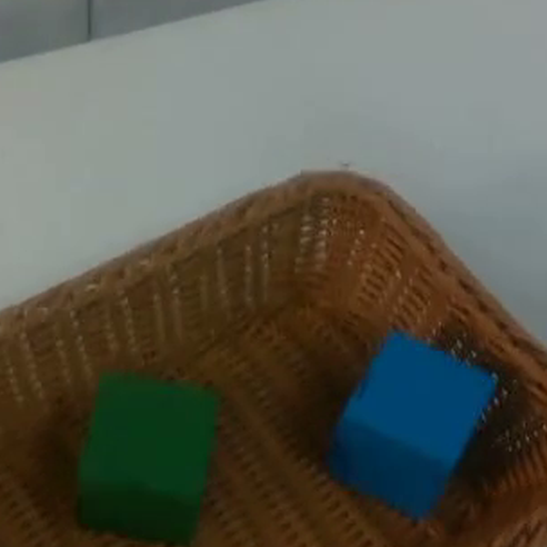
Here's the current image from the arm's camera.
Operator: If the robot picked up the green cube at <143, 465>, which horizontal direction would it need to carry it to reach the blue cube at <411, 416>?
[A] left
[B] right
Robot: B
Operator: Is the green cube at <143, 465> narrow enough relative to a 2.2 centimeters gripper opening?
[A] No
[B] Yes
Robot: A
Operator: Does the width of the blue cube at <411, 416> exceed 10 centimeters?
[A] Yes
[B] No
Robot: B
